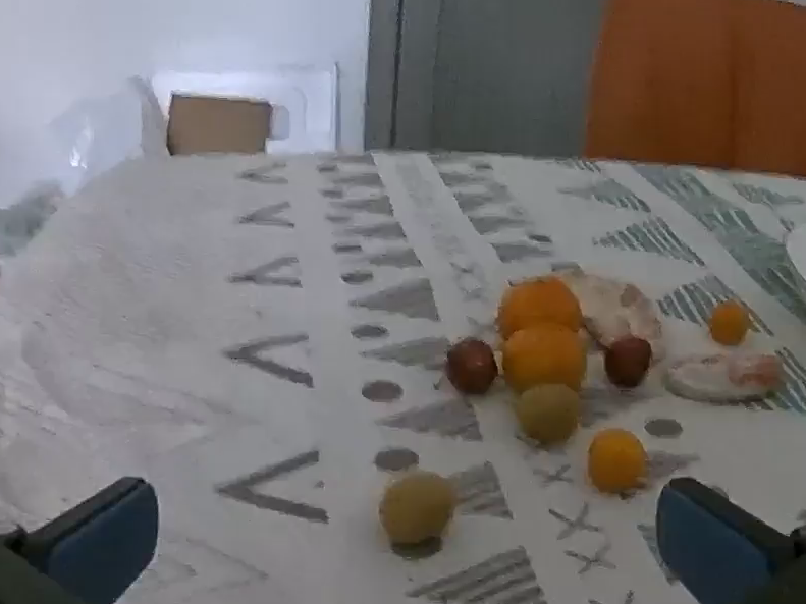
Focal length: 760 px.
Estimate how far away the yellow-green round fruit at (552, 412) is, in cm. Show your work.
Physical size ≈ 2.8 cm
Endpoints: (517, 418), (580, 409)
Size in the image = √((580 − 517)² + (418 − 409)²) = 64 px
Distance = focal length × physical size ÷ size in the image = 760 × 2.8 ÷ 64 = 33.2 cm
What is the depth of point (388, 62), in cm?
177.1
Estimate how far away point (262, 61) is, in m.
1.743
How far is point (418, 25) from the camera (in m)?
1.735
